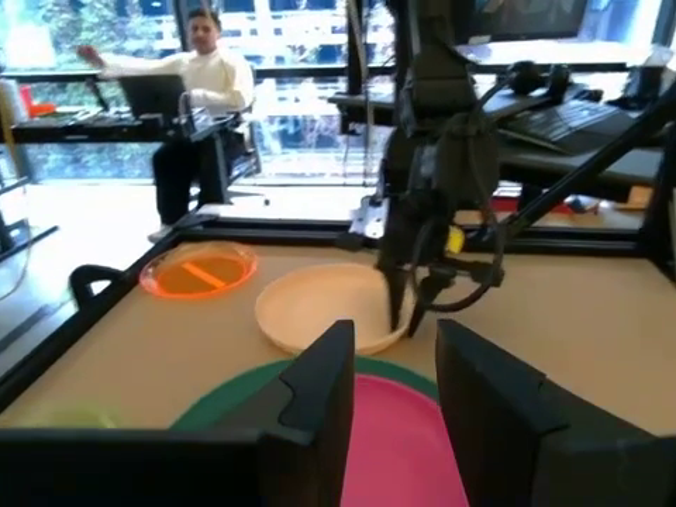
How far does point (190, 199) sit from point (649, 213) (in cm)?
207.7

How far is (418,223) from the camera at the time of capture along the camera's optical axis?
1.413 feet

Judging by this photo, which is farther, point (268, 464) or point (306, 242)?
point (306, 242)

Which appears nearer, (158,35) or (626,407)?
(626,407)

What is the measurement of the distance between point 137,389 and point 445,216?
0.335 meters

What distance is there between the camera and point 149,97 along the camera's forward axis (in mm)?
2034

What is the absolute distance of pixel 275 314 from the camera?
0.544 m

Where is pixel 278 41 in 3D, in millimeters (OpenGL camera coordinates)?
(-389, 1382, -2986)

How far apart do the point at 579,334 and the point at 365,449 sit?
0.945ft

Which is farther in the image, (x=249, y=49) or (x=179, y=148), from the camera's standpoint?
(x=249, y=49)

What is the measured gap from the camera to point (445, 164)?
0.390m

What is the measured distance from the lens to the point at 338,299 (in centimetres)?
56.8

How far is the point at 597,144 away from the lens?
2.985 ft

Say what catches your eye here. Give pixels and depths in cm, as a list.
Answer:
- person (199, 71): 228.0 cm

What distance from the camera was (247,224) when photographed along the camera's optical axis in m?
0.765

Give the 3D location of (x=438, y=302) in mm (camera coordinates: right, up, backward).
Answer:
(124, -60, -557)

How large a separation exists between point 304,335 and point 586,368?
29.1 cm

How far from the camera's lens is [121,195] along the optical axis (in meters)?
3.341
